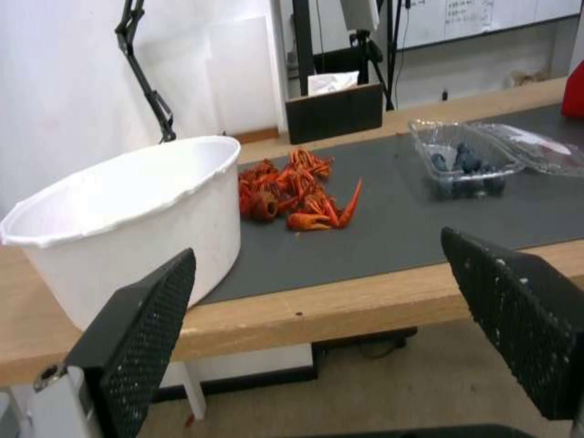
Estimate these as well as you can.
Question: is the surface at <208, 72> behind the surface at <402, 172> depth-wise
Answer in JSON.
Answer: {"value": true}

Question: is the surface at <432, 365> behind the surface at <371, 187> depth-wise
Answer in JSON.
Answer: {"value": true}

Question: is the surface at <463, 348> behind the surface at <54, 30> depth-wise
Answer in JSON.
Answer: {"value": true}

Question: Estimate the camera's range to the surface at <325, 208>. I need it in millimetres. Answer in JSON.
Answer: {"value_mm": 359}

Question: In three-dimensional space, how far apart are the surface at <54, 30> and the surface at <208, 72> (millimetres)? Answer in JSON.
Answer: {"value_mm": 399}

